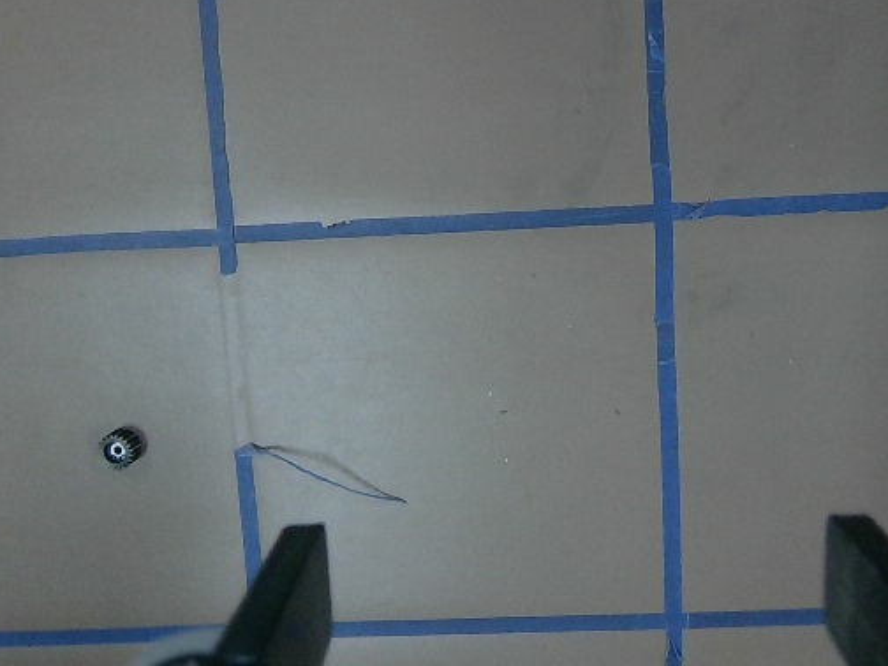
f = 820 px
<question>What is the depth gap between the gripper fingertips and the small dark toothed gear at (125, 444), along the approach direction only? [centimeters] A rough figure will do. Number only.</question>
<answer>30</answer>
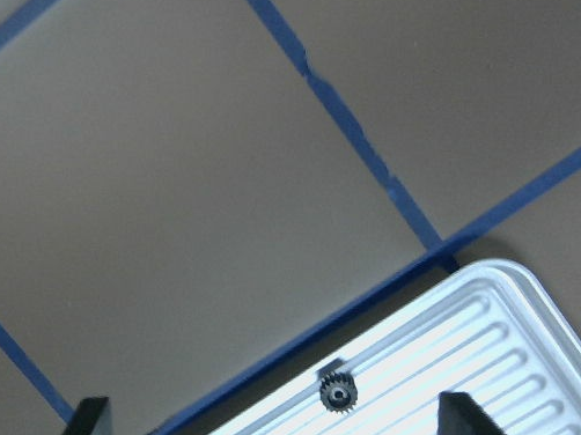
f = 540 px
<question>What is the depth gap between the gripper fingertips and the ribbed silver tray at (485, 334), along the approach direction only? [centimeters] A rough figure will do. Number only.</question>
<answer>15</answer>
